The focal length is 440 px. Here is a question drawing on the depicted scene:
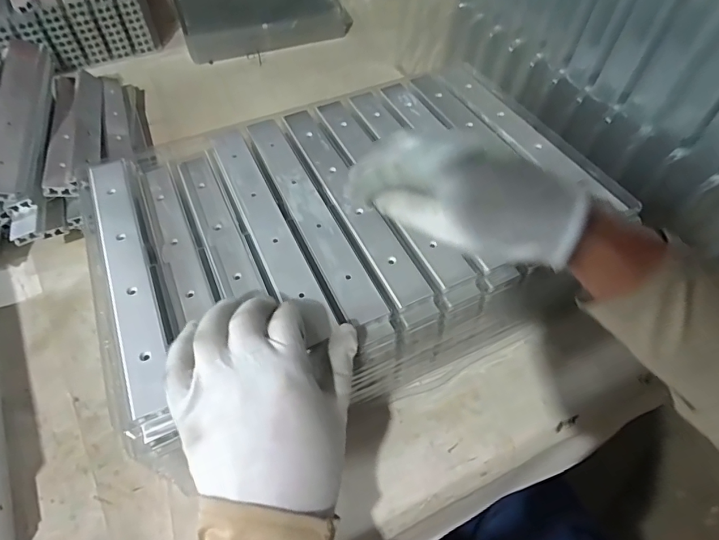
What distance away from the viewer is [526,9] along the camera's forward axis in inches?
18.68

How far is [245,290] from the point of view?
35.1 centimetres

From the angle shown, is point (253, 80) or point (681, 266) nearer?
point (681, 266)

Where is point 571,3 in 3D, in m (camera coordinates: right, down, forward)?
(0.204, -0.257, 0.425)

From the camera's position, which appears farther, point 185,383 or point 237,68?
point 237,68

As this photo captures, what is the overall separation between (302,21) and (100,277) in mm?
578

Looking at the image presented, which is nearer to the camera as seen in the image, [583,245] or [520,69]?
[583,245]

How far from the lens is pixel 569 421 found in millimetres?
398

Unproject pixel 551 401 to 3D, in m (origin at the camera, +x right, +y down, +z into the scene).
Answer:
(0.175, 0.120, 0.402)

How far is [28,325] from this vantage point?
0.44 m

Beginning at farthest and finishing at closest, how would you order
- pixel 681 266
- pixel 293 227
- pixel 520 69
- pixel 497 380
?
pixel 520 69 > pixel 497 380 > pixel 293 227 > pixel 681 266

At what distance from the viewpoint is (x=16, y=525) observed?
0.34m

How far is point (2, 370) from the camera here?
412 mm

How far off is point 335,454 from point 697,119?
40.8 cm

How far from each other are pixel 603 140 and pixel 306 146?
290mm

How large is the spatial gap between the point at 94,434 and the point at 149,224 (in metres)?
0.19

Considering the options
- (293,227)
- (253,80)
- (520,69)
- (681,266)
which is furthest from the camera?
(253,80)

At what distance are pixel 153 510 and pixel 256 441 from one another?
0.611ft

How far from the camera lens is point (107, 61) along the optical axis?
70.4 centimetres

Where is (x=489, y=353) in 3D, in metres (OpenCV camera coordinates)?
(0.127, 0.082, 0.430)

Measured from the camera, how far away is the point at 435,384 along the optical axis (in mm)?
415

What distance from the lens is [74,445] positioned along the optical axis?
377mm

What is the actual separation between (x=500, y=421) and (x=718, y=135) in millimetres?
307
